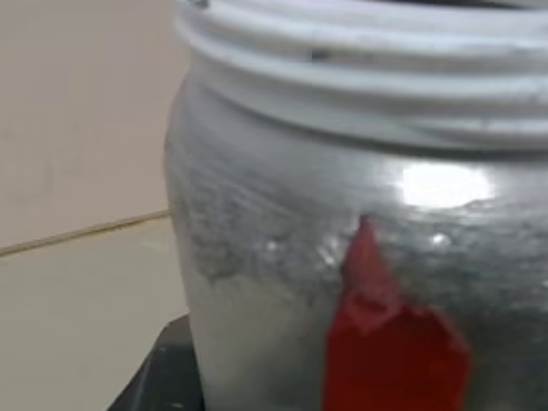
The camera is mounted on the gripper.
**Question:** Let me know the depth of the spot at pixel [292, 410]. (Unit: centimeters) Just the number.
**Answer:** 5.8

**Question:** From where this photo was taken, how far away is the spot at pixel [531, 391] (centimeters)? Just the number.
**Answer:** 5.4

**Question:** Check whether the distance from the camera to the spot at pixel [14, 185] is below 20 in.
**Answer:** yep

